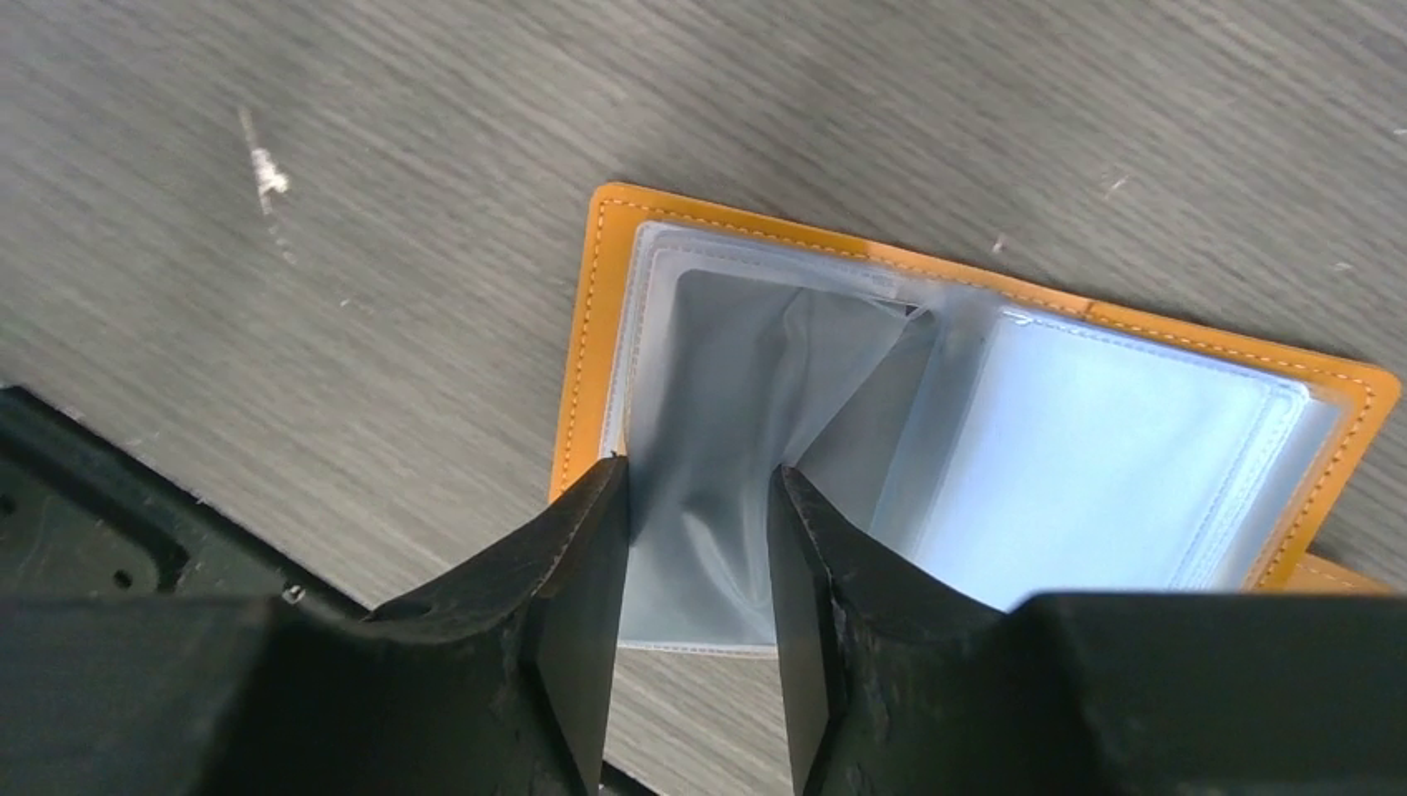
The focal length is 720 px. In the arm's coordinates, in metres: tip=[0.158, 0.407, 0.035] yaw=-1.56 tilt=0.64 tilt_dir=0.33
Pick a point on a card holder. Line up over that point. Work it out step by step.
Card holder: at (974, 397)
Where the gripper would land: (699, 471)
Offset right in the image ≈ 0.055 m
Offset up in the image ≈ 0.018 m
Image right, in the arm's axes = (cos(yaw), sin(yaw)) = (cos(-1.56), sin(-1.56)) = (0.011, -1.000)
Image up, in the arm's axes = (-sin(yaw), cos(yaw)) = (1.000, 0.011)
Move = offset right × image right + offset up × image up = 0.055 × (0.011, -1.000) + 0.018 × (1.000, 0.011) = (0.019, -0.055) m
Goal = tip + move = (0.158, 0.407) + (0.019, -0.055) = (0.177, 0.352) m
Distance to move = √(0.019² + (-0.055)²) = 0.058 m
Lined up before the move (within 0.02 m)? 0.058 ≥ 0.02, so no
